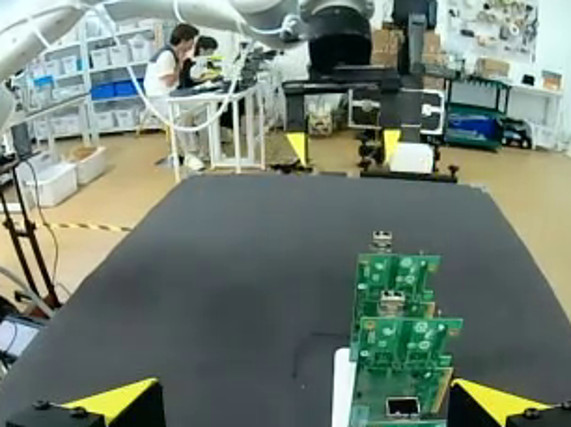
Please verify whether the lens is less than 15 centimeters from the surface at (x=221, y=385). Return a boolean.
False
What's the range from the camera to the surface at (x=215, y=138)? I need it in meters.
3.043 meters.
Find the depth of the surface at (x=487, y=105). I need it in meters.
3.756 meters.
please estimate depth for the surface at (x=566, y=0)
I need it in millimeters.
3117 millimeters.
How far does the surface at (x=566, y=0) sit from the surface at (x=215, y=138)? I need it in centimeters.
407.4 centimeters.
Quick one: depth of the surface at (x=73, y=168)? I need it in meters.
2.936 meters.
